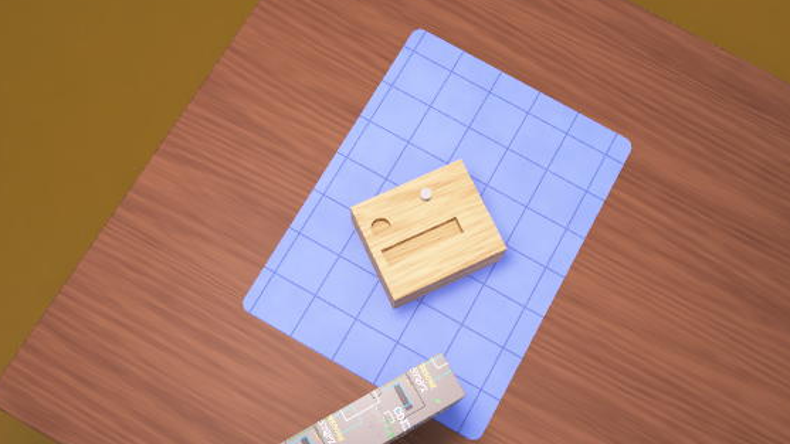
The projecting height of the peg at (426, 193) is 0.5 inches.
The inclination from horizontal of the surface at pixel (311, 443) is 0 deg.
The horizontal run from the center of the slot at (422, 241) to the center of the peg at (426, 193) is 2.1 inches.
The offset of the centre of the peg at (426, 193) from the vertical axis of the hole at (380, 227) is 2.5 inches.
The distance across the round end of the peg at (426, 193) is 0.5 inches.
